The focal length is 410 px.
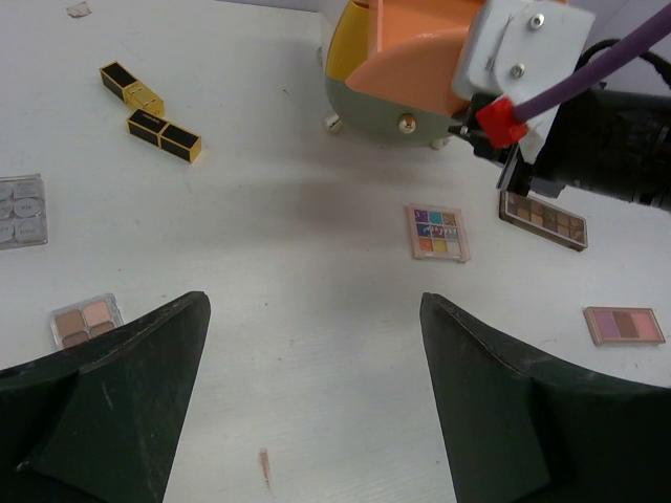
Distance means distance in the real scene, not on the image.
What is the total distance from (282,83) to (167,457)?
0.51 metres

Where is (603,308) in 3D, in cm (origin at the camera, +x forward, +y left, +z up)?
(51.6, -35.0, -6.7)

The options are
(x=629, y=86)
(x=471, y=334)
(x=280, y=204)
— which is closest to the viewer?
(x=471, y=334)

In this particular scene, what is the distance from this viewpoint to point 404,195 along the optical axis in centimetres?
51.2

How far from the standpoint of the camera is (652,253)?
23.55 inches

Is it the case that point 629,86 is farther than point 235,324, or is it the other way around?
point 629,86

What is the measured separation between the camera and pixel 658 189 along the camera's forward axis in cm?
20.8

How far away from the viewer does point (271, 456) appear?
0.35 m

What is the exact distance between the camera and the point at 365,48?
0.39 meters

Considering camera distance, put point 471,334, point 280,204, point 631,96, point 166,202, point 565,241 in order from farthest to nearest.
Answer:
1. point 565,241
2. point 280,204
3. point 166,202
4. point 631,96
5. point 471,334

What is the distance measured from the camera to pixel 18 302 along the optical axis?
0.34 m

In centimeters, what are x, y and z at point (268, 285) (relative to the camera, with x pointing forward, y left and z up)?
(41.2, 5.9, -3.0)

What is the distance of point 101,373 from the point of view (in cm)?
8.2

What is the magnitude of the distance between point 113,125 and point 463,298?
43.2 cm

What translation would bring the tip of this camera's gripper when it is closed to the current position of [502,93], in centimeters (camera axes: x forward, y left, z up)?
(2.7, -8.1, 8.7)

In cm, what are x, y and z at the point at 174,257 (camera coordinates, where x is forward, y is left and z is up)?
(39.8, 14.8, -0.2)

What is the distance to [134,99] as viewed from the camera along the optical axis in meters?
0.44

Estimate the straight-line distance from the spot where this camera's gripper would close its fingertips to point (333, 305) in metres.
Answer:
0.28

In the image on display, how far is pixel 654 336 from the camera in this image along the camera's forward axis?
1.699 feet

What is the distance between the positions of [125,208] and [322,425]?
0.28 m

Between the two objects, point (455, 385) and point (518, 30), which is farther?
point (518, 30)

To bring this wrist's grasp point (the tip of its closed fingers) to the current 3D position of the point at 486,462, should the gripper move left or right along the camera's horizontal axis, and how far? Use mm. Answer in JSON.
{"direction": "right", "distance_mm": 40}

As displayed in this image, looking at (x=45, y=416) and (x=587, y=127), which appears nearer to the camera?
(x=45, y=416)

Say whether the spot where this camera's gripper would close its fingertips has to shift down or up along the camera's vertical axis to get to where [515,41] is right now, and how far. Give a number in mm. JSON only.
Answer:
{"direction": "up", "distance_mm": 107}

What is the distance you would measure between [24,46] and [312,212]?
369 mm

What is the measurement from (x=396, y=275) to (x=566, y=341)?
22.3cm

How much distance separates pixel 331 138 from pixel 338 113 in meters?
0.04
